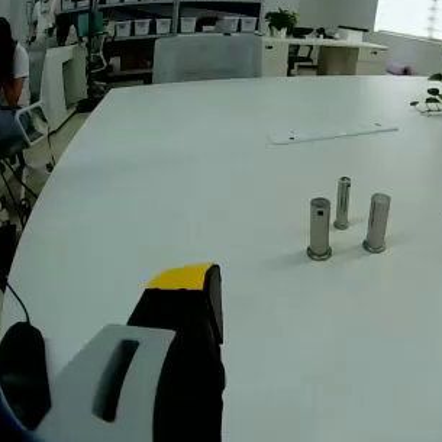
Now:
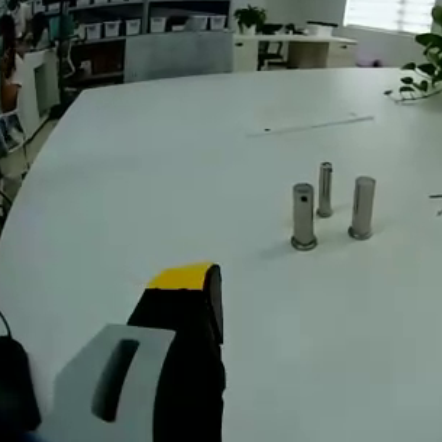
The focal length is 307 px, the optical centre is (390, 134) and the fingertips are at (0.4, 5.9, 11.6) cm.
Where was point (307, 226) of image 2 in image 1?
[322, 238]
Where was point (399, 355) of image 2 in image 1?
[403, 364]
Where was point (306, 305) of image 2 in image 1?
[317, 312]
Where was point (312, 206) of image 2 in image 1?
[328, 219]
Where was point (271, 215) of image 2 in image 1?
[287, 224]
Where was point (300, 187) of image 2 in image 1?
[317, 202]
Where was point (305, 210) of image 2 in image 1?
[321, 223]
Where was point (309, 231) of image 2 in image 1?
[324, 242]
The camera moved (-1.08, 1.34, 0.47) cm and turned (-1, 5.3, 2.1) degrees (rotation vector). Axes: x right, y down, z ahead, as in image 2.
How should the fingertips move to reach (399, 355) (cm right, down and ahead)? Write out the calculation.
Same point in image 1: (403, 364)
Lens distortion: too large to triangulate
Depth by eye ≈ 17.7 cm
Right of the camera ≈ 0.6 cm
Down from the camera ≈ 15.8 cm
Offset = (right, down, depth) − fingertips = (0.6, 15.8, 17.7) − (0.4, 5.9, 11.6) = (0.2, 9.9, 6.1) cm
Would closing now pinch that exact spot? no
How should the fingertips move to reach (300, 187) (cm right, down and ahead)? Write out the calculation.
Same point in image 1: (317, 202)
Lens distortion: small
With the camera's turn undone = (317, 202) rotated by (1, -5.3, -2.1) degrees = (289, 201)
Shift in y = 201 − 187 = 14 px
Pixels from centre = 201 − 134 = 67 px
Depth = (focal length × move down − pixels from centre × move ahead) / shift = (307 × 1.34 − 67 × 0.47) / 14 = (411.38 − 31.49) / 14 = 379.89 / 14 = 27.1 cm
Right of the camera ≈ -8.3 cm
Down from the camera ≈ 4.9 cm
Offset = (right, down, depth) − fingertips = (-8.3, 4.9, 27.1) − (0.4, 5.9, 11.6) = (-8.7, -1.0, 15.5) cm
Would closing now pinch that exact spot? no
